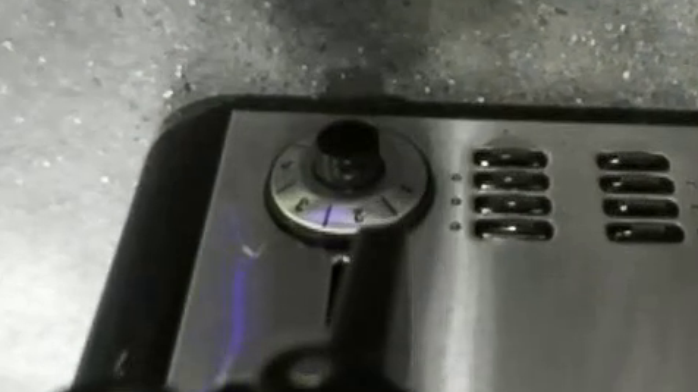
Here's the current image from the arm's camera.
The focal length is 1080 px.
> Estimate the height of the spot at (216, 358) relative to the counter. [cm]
11.2
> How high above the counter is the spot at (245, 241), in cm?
7.2
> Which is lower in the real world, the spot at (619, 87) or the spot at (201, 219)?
spot at (619, 87)
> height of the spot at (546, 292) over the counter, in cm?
8.8
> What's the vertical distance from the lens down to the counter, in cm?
27.9
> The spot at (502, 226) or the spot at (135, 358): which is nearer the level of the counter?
spot at (502, 226)
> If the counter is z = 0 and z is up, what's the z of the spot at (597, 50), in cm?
0.0
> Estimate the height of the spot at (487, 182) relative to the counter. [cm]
4.4
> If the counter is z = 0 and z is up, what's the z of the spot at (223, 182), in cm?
4.9
